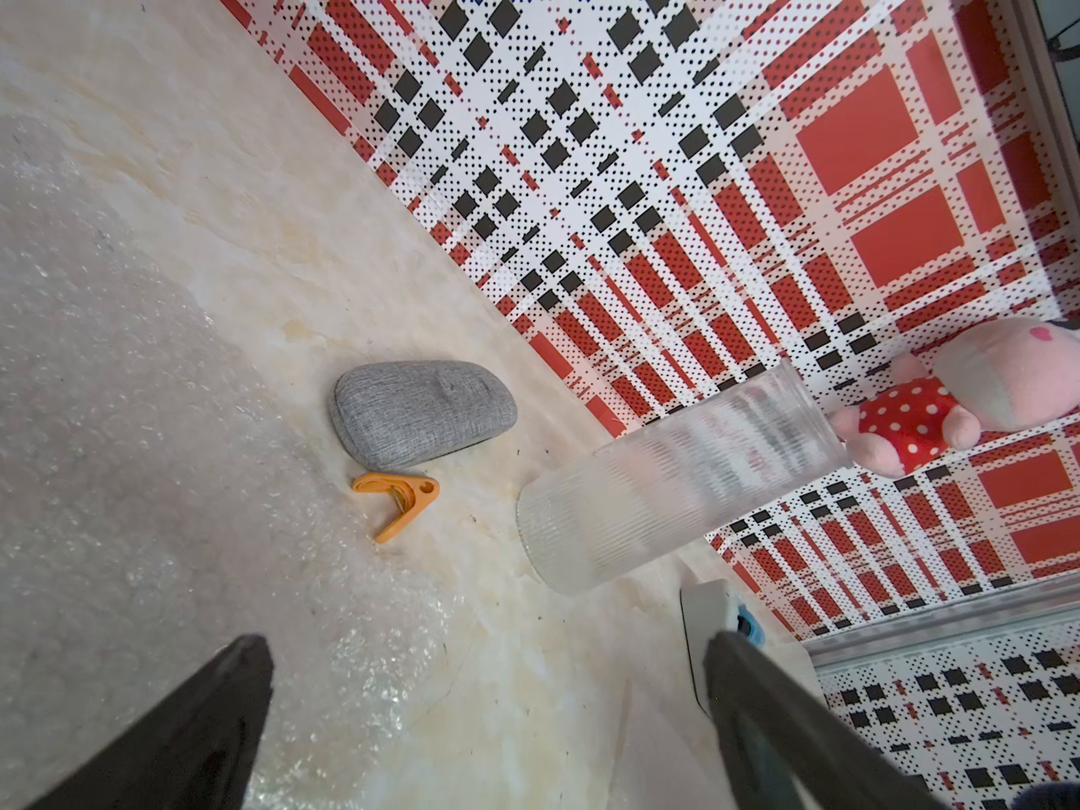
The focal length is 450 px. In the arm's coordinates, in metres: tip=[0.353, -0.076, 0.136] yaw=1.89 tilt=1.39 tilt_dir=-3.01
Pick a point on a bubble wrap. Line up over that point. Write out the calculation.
Bubble wrap: at (89, 513)
Going straight down, the gripper lands at: (226, 764)
Gap right in the picture ≈ -0.075 m
Gap up in the picture ≈ 0.056 m
Picture right, in the arm's axes = (cos(yaw), sin(yaw)) = (cos(1.89), sin(1.89)) = (-0.314, 0.949)
Picture up, in the arm's axes = (-sin(yaw), cos(yaw)) = (-0.949, -0.314)
Move = gap right × picture right + gap up × picture up = -0.075 × (-0.314, 0.949) + 0.056 × (-0.949, -0.314) = (-0.030, -0.089) m
Goal = tip + move = (0.353, -0.076) + (-0.030, -0.089) = (0.323, -0.165) m
Length of the move = √((-0.030)² + (-0.089)²) = 0.094 m
Lined up before moving (within 0.02 m)? 0.094 ≥ 0.02, so no
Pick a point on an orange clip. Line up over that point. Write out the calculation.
Orange clip: at (413, 491)
Going straight down, the gripper lands at: (226, 764)
Gap right in the picture ≈ 0.048 m
Gap up in the picture ≈ 0.124 m
Picture right, in the arm's axes = (cos(yaw), sin(yaw)) = (cos(1.89), sin(1.89)) = (-0.314, 0.949)
Picture up, in the arm's axes = (-sin(yaw), cos(yaw)) = (-0.949, -0.314)
Move = gap right × picture right + gap up × picture up = 0.048 × (-0.314, 0.949) + 0.124 × (-0.949, -0.314) = (-0.133, 0.007) m
Goal = tip + move = (0.353, -0.076) + (-0.133, 0.007) = (0.220, -0.069) m
Length of the move = √((-0.133)² + 0.007²) = 0.133 m
Lined up before moving (within 0.02 m)? 0.133 ≥ 0.02, so no
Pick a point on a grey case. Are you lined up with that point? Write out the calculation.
Grey case: at (408, 412)
Going straight down, the gripper lands at: (226, 764)
Gap right in the picture ≈ 0.022 m
Gap up in the picture ≈ 0.150 m
Picture right, in the arm's axes = (cos(yaw), sin(yaw)) = (cos(1.89), sin(1.89)) = (-0.314, 0.949)
Picture up, in the arm's axes = (-sin(yaw), cos(yaw)) = (-0.949, -0.314)
Move = gap right × picture right + gap up × picture up = 0.022 × (-0.314, 0.949) + 0.150 × (-0.949, -0.314) = (-0.149, -0.026) m
Goal = tip + move = (0.353, -0.076) + (-0.149, -0.026) = (0.204, -0.102) m
Length of the move = √((-0.149)² + (-0.026)²) = 0.151 m
Lined up (within 0.02 m)? 0.151 ≥ 0.02, so no
